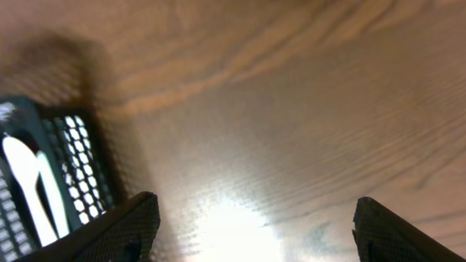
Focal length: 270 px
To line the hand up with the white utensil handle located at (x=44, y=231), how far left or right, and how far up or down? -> 9.1 inches to the left and 6.5 inches down in the gripper's own frame.
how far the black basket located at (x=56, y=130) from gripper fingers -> It measures 8.7 inches.
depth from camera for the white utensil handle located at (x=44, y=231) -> Looks like 11.6 inches.
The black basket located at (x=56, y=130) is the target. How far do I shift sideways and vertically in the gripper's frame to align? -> To center the black basket located at (x=56, y=130) on the tool axis, the gripper moves 6.8 inches to the left and 1.5 inches down.
